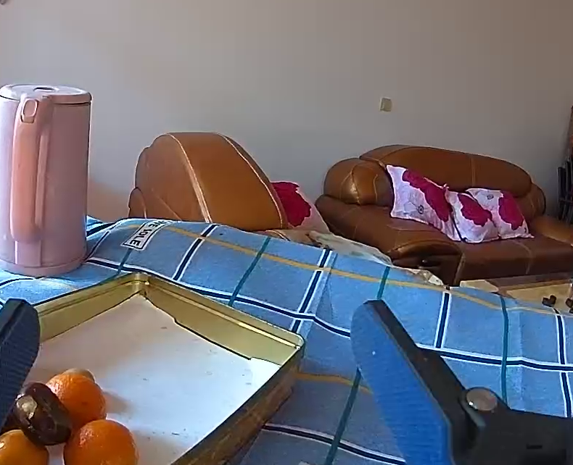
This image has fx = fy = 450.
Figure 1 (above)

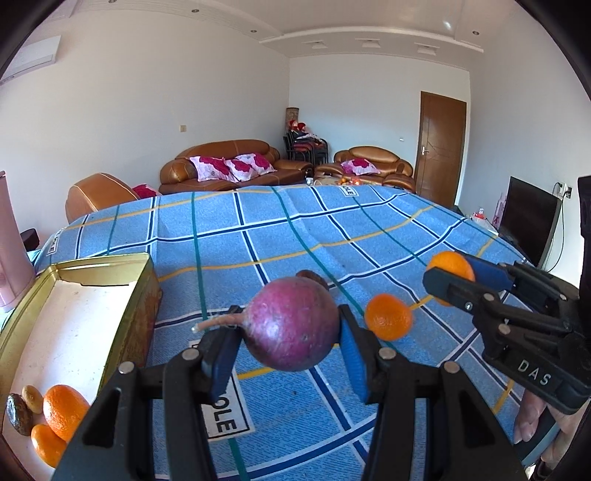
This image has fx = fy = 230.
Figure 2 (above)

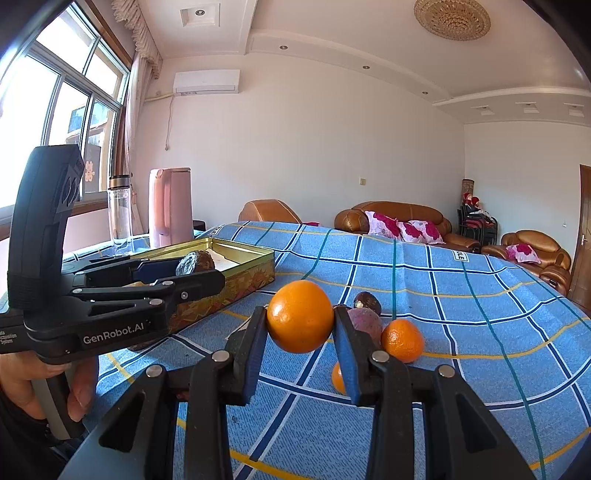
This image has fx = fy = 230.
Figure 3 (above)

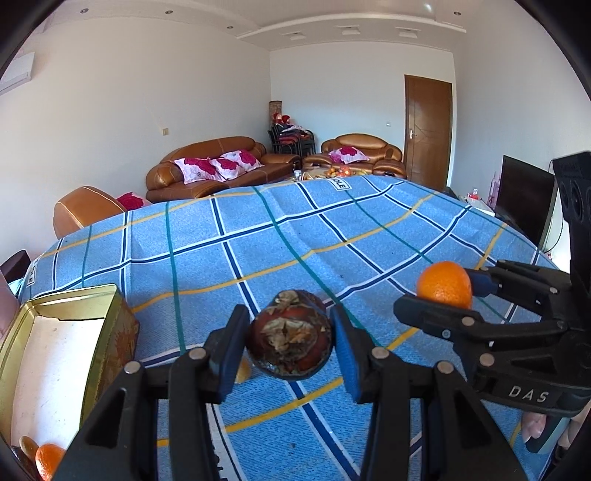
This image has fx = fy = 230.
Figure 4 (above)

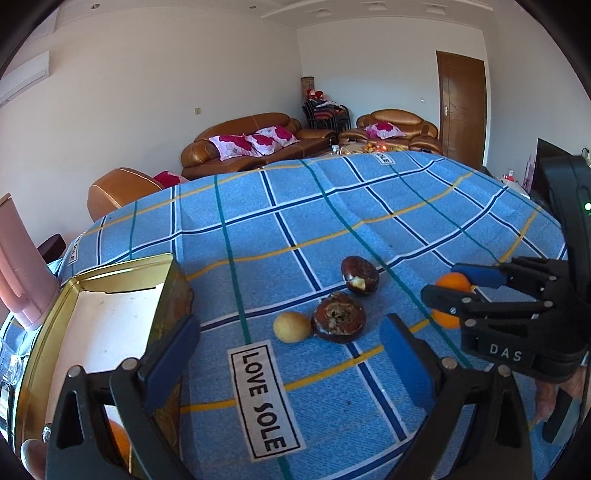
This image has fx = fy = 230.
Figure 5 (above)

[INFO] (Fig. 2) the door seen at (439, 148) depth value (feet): 10
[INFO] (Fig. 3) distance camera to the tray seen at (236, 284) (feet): 1
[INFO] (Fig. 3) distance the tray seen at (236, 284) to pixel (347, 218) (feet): 8
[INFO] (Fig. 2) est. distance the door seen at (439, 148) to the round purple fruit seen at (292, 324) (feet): 15
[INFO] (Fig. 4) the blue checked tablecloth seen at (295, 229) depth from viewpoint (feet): 1
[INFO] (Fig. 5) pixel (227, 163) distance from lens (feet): 7
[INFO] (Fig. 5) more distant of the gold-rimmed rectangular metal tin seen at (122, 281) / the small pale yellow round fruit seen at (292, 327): gold-rimmed rectangular metal tin
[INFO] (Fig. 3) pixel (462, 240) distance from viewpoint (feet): 9
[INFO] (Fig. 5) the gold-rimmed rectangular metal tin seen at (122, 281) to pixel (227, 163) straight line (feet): 7
